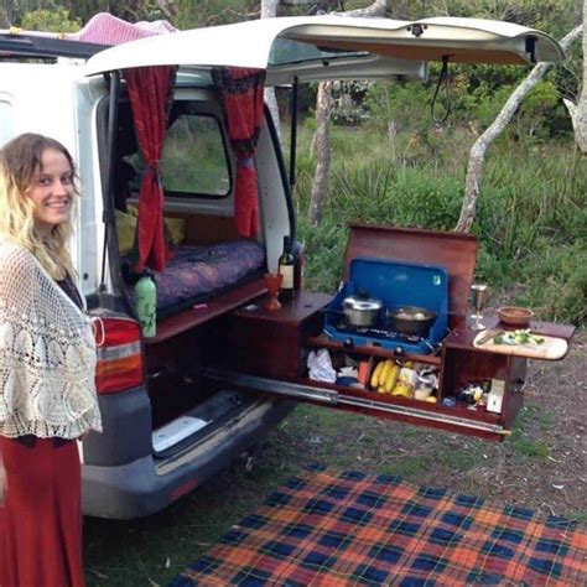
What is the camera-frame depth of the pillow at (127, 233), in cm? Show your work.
Edge pixels: (123, 211), (123, 256)
Real size across the line of sight ~ 19.9 cm
Apparent size = 256 - 211 = 45 px
Focal length ~ 820 px
Depth = focal length * real size / apparent size = 820 * 19.9 / 45 = 362.6 cm
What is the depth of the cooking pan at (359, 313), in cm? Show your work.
Edge pixels: (341, 305), (382, 305)
Real size across the line of sight ~ 20.0 cm
Apparent size = 382 - 341 = 41 px
Depth = focal length * real size / apparent size = 820 * 20.0 / 41 = 400.0 cm
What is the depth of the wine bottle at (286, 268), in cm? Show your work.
Edge pixels: (286, 236), (286, 301)
Real size across the line of sight ~ 35.0 cm
Apparent size = 301 - 236 = 65 px
Depth = focal length * real size / apparent size = 820 * 35.0 / 65 = 441.5 cm
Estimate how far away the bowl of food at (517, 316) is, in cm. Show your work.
Edge pixels: (496, 312), (533, 315)
Real size across the line of sight ~ 17.3 cm
Apparent size = sqrt((533 - 496)**2 + (315 - 312)**2) = 37 px
Depth = focal length * real size / apparent size = 820 * 17.3 / 37 = 383.4 cm
